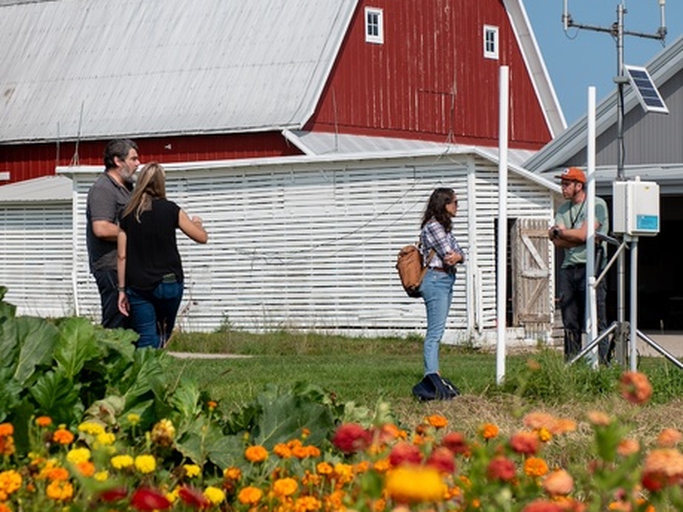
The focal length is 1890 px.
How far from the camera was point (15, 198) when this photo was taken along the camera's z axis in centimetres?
3252

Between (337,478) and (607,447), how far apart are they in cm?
239

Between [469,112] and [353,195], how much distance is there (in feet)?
46.5

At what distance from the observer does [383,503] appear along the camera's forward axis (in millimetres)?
4419

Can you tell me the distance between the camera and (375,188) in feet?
86.5

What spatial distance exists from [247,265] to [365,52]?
10.6 m

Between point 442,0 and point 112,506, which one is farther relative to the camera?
point 442,0

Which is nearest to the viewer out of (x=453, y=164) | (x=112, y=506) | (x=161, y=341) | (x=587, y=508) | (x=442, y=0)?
(x=587, y=508)

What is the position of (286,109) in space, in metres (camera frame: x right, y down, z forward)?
(-1.03, -2.76, 35.50)

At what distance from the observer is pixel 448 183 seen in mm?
25662

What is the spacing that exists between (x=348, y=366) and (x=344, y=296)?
9.35 metres

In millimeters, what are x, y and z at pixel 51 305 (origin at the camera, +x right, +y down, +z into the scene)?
(-4925, 848, 32042)

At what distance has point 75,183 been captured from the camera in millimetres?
29880

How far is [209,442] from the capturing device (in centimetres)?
734

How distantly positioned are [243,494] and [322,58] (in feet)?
103

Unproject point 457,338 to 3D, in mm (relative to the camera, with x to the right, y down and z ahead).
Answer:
(1540, 1095, 25255)

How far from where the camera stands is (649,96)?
78.9 feet

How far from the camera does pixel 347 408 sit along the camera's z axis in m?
8.27

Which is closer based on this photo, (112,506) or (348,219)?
(112,506)

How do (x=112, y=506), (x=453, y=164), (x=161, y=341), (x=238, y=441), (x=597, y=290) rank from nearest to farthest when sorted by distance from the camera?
(x=112, y=506) → (x=238, y=441) → (x=161, y=341) → (x=597, y=290) → (x=453, y=164)

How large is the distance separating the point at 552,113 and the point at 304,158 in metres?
17.5

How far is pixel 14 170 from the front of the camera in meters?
39.9
